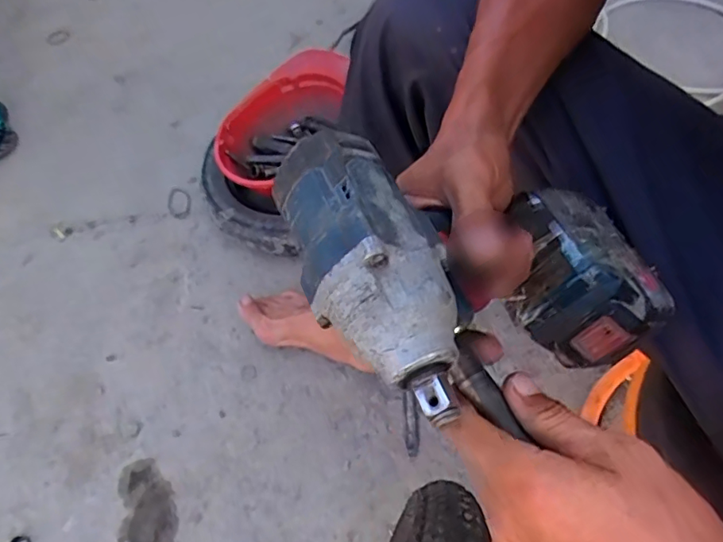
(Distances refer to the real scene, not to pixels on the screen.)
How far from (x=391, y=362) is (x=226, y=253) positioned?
2.465 ft

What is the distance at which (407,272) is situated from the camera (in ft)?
0.703

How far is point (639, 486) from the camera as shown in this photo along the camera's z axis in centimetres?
20.5

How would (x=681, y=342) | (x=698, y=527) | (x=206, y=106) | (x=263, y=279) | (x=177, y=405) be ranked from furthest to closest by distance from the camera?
1. (x=206, y=106)
2. (x=263, y=279)
3. (x=177, y=405)
4. (x=681, y=342)
5. (x=698, y=527)

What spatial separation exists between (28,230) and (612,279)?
0.985 meters

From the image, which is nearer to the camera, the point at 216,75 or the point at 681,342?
the point at 681,342

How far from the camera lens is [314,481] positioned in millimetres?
699

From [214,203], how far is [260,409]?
1.129 feet

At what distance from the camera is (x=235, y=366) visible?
80.2cm

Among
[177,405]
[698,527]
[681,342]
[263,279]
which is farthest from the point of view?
[263,279]

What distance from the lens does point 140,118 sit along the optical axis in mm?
1264

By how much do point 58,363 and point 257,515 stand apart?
0.414 m

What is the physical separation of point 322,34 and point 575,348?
105.0cm

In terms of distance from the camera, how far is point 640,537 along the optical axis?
0.197 meters

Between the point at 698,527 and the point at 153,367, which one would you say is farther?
the point at 153,367

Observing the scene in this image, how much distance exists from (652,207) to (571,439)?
25.1 cm

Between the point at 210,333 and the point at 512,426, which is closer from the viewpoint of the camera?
the point at 512,426

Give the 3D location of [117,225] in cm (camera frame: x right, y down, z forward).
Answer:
(-44.3, -8.3, 95.6)

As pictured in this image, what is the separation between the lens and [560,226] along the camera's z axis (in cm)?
32.6

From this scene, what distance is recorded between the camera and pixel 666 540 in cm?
19.6

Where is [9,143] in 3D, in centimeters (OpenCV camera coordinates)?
(-71.5, -25.9, 106.9)

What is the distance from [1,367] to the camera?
32.61 inches

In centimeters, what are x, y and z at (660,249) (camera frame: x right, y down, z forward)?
(22.9, -1.6, 40.2)
